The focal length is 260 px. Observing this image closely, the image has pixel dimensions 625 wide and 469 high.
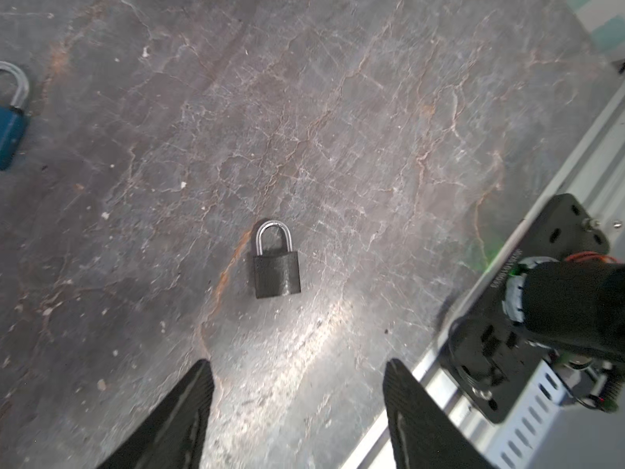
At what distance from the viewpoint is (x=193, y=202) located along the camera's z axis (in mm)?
182

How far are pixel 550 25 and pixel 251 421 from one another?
451mm

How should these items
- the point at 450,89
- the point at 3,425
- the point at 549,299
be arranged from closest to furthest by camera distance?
the point at 3,425, the point at 549,299, the point at 450,89

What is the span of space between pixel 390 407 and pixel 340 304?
11.3 centimetres

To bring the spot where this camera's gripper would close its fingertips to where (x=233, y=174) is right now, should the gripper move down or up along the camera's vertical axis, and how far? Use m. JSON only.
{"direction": "up", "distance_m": 0.090}

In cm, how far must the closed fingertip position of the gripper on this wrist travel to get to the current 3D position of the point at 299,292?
10.3

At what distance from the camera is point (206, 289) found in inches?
7.11

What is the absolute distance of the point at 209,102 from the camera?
7.45 inches

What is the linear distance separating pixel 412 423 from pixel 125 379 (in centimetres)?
17.8

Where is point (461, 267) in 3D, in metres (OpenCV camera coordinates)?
(0.127, 0.026, 0.235)

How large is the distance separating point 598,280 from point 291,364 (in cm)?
20.1

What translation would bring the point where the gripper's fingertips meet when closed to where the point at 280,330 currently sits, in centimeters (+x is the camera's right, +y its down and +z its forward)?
(-1.7, 1.7, 9.7)

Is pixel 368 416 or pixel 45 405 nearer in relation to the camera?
pixel 45 405

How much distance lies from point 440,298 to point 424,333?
31 millimetres

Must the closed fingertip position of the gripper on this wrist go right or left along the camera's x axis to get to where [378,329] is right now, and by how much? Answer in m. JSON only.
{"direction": "right", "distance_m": 0.058}

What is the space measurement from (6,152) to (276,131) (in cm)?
17.1

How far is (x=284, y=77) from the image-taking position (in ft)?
0.674

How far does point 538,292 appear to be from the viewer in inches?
8.09

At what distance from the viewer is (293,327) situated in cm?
19.5

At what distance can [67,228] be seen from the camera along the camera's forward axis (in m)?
0.161

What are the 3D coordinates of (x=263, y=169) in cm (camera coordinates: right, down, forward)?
(-3.8, -4.6, 19.7)

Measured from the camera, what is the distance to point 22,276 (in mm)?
153

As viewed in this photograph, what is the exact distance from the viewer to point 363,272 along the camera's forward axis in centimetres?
21.2

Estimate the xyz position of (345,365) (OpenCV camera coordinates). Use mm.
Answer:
(25, 92, 203)

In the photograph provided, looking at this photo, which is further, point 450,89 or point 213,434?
point 450,89

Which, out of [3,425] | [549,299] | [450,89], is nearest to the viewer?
[3,425]
